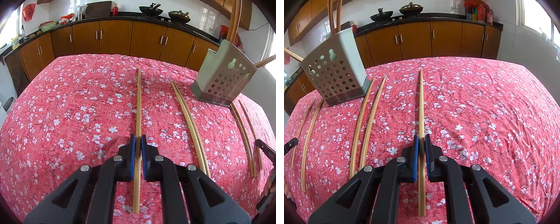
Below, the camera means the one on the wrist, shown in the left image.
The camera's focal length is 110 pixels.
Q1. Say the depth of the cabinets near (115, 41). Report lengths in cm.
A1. 103.4cm

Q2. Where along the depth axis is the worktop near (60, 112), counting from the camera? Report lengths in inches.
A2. 5.4in

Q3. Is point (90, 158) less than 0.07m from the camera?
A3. no

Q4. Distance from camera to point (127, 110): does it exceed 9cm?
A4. yes

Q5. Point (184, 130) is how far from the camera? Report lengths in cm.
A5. 15.0cm

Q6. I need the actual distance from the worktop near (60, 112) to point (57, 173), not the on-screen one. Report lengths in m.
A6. 0.096m

